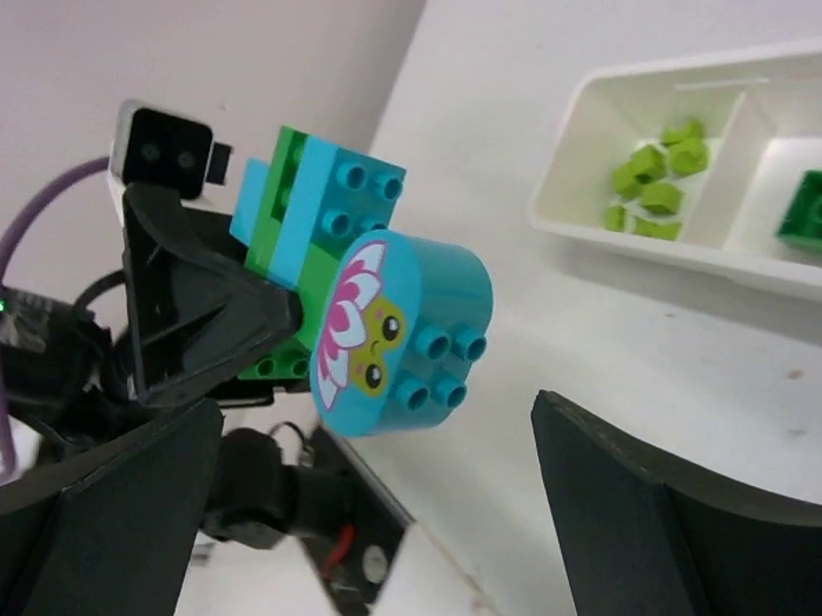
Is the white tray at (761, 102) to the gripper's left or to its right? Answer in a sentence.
Relative to my fingers, the white tray is on my right.

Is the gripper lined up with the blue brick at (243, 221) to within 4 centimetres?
no

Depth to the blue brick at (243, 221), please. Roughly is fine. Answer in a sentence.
The blue brick at (243, 221) is at a depth of 21 centimetres.

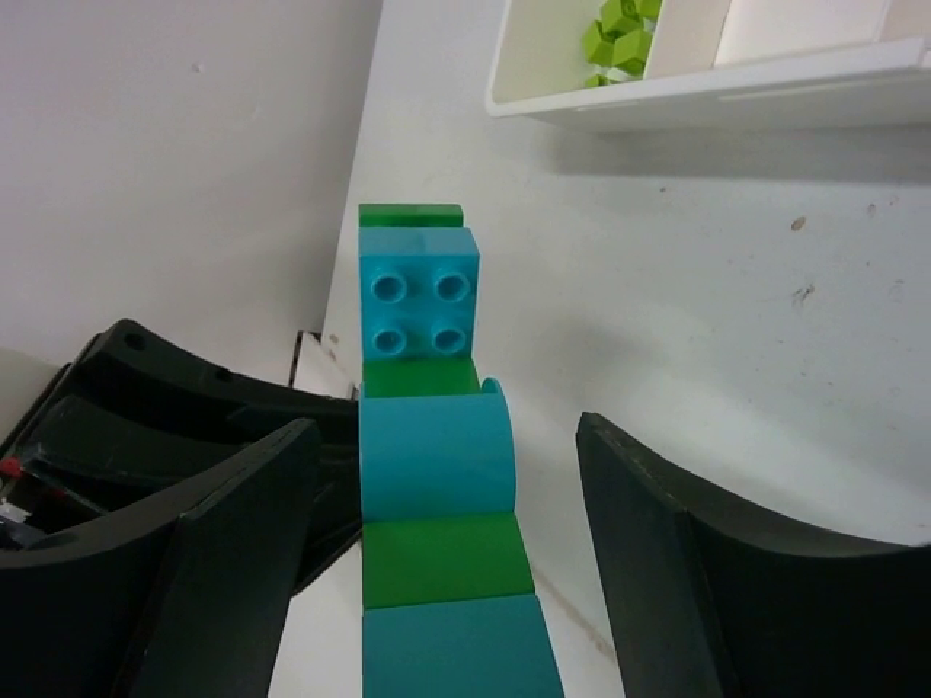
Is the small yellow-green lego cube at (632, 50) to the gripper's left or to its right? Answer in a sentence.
Relative to my fingers, the small yellow-green lego cube at (632, 50) is on my right.

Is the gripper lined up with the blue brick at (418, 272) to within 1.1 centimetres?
no

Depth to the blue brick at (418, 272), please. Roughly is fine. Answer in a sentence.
The blue brick at (418, 272) is at a depth of 15 centimetres.

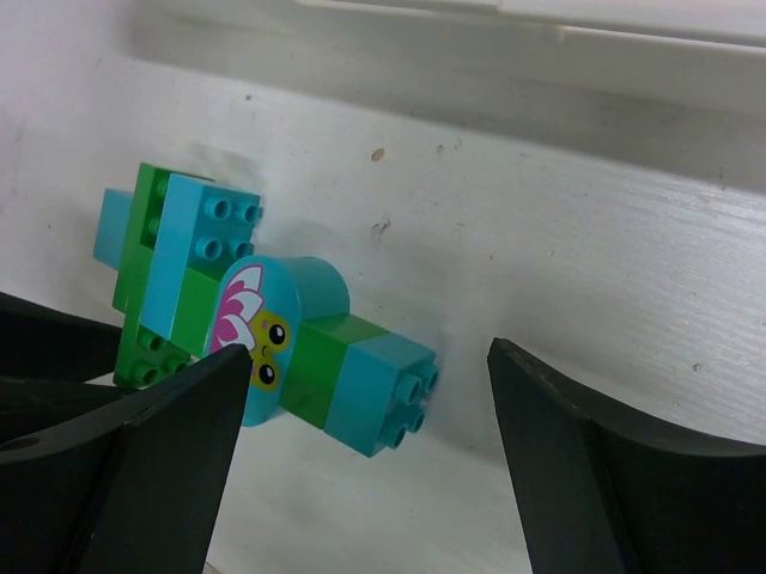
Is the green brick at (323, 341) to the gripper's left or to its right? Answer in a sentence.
Relative to my fingers, the green brick at (323, 341) is on my left.

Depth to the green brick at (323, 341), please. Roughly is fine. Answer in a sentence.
The green brick at (323, 341) is at a depth of 15 centimetres.

